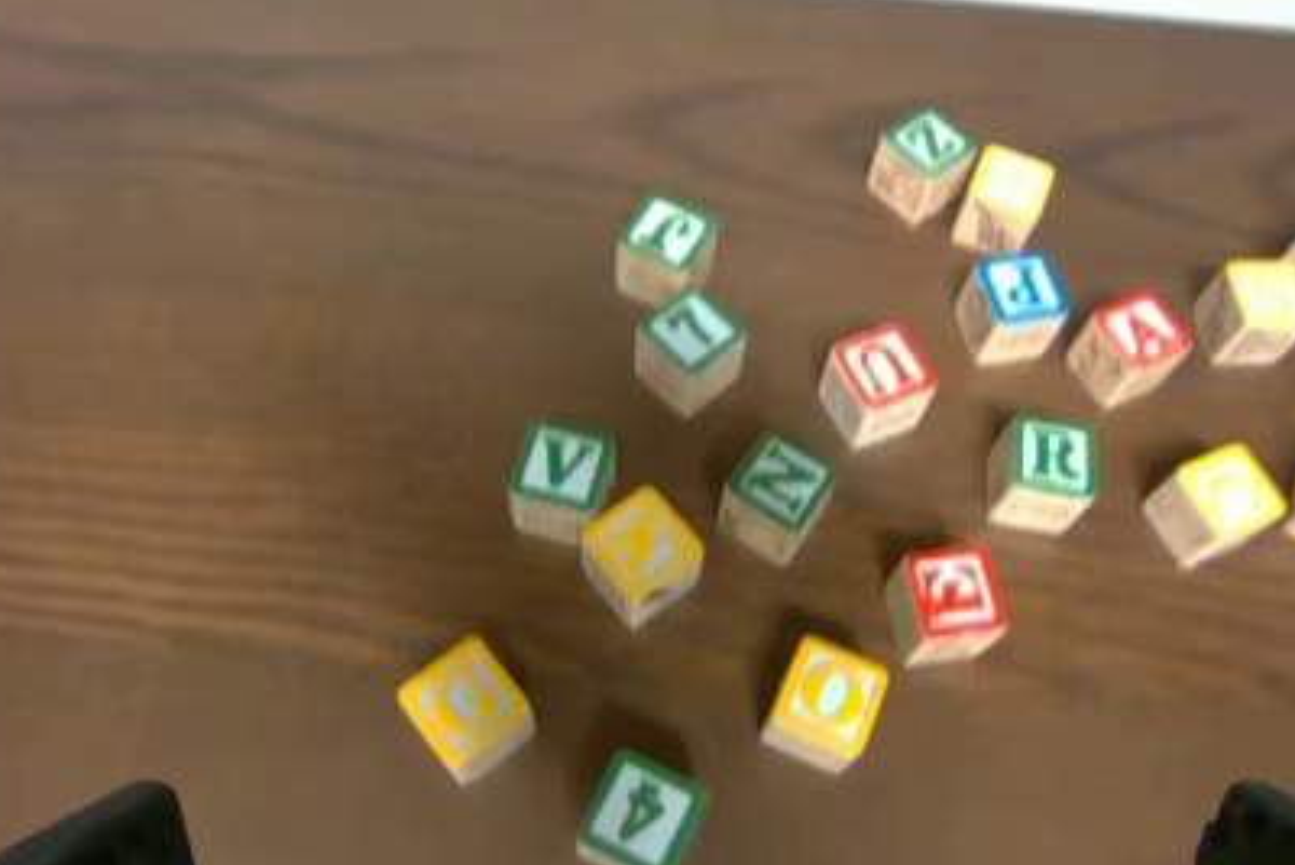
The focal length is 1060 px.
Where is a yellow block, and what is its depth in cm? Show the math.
Location: (1231, 487)
Edge pixels: (1208, 455), (1258, 531)
Size in the image = √((1258 − 1208)² + (531 − 455)²) = 91 px
Physical size ≈ 3.1 cm
Distance = focal length × physical size ÷ size in the image = 1060 × 3.1 ÷ 91 = 36.1 cm
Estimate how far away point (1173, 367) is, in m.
0.41
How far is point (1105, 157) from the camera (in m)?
0.48
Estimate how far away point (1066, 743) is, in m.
0.36
